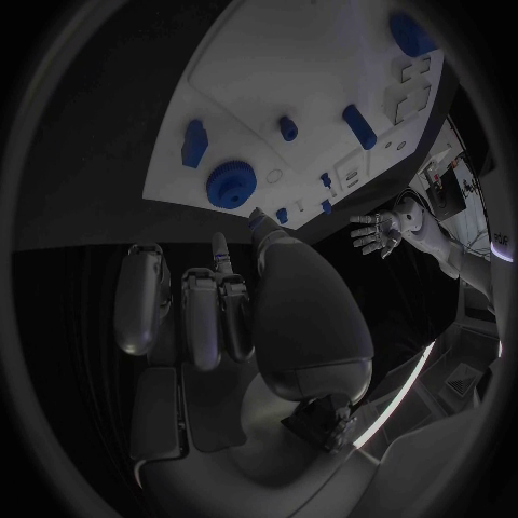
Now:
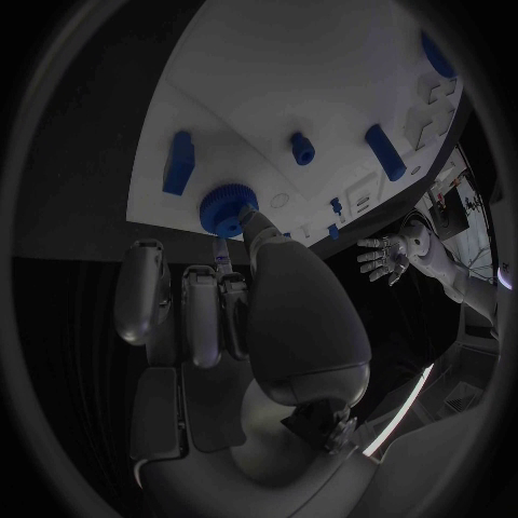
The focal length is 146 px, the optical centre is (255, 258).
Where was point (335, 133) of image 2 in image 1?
[315, 114]
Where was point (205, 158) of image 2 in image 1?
[212, 140]
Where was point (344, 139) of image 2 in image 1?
[324, 118]
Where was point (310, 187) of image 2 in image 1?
[299, 161]
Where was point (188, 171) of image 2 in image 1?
[203, 147]
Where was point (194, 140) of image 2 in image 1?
[204, 126]
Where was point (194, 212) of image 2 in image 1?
[202, 187]
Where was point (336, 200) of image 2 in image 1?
[325, 175]
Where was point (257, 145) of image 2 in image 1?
[253, 127]
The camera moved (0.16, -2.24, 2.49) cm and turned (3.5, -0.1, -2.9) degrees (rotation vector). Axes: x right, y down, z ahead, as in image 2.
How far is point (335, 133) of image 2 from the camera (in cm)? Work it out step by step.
Match in image 1: (315, 114)
Lens distortion: too large to triangulate
Estimated depth ≈ 8.0 cm
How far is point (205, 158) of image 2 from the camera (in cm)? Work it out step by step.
Match in image 1: (212, 140)
Lens distortion: too large to triangulate
Estimated depth ≈ 9.0 cm
